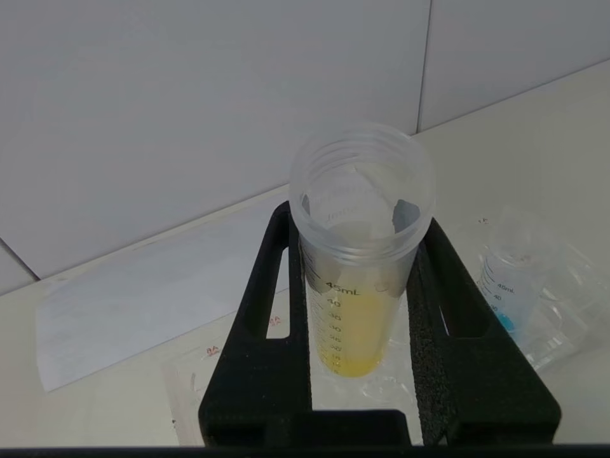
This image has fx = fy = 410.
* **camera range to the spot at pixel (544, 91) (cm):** 49.0
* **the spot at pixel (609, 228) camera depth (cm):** 34.0
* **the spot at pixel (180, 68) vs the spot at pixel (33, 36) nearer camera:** spot at pixel (33, 36)
